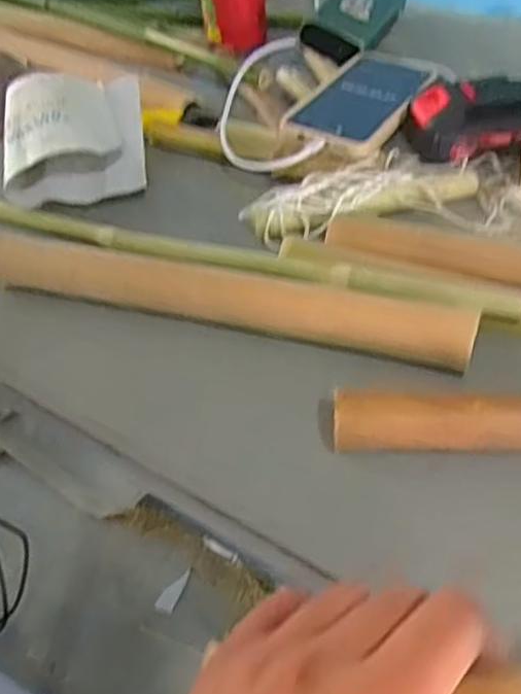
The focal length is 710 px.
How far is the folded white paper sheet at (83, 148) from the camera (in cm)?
58.5
